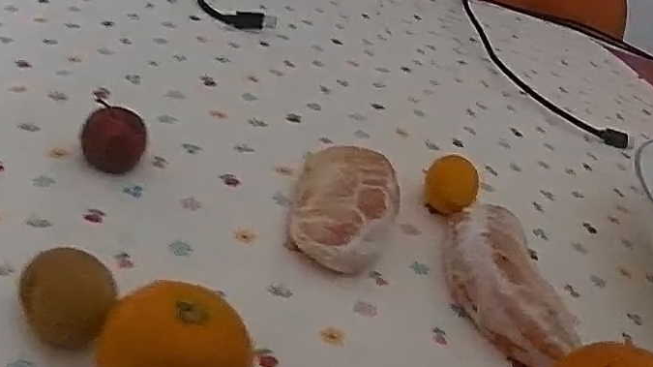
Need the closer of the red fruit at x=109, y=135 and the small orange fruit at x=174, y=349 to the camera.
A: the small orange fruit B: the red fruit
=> A
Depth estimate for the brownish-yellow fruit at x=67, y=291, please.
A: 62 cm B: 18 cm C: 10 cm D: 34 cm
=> B
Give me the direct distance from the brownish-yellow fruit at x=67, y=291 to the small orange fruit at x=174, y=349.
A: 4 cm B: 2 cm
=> A
